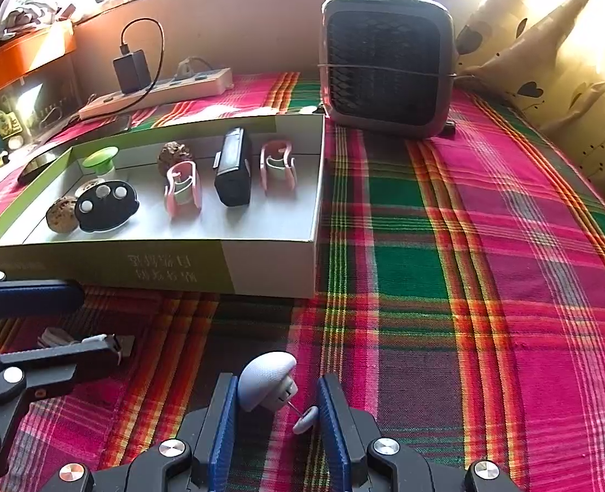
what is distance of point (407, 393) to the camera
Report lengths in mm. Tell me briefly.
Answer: Seen from the camera, point (407, 393) lies at a depth of 120 mm.
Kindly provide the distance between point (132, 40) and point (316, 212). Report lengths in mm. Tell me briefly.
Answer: In the real scene, point (132, 40) and point (316, 212) are separated by 633 mm, point to point.
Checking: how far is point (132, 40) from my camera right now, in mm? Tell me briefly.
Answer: In camera coordinates, point (132, 40) has a depth of 511 mm.
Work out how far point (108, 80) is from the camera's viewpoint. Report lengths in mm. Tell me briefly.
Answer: Measured from the camera, point (108, 80) is 562 mm away.
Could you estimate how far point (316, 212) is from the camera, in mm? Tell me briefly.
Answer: Point (316, 212) is at a depth of 144 mm.
